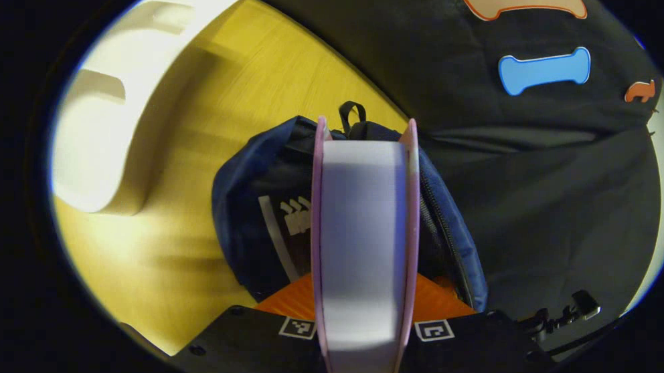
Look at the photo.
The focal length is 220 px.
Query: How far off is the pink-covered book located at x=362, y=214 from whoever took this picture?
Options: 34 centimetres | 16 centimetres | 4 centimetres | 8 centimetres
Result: 8 centimetres
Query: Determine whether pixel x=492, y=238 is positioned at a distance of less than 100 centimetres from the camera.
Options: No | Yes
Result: Yes
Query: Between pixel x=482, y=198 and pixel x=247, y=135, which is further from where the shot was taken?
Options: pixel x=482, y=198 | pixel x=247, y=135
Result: pixel x=482, y=198
